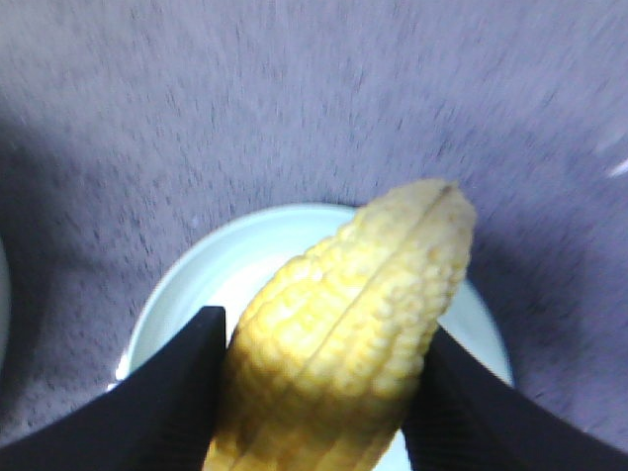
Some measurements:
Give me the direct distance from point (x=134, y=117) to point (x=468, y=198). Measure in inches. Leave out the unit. 8.4
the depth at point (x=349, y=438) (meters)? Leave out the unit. 0.097
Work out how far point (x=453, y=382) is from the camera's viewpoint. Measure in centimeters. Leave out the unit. 8.5
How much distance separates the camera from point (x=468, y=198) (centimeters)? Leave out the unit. 28.5
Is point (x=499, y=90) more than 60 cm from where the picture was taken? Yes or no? No
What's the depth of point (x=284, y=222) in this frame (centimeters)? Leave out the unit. 26.8
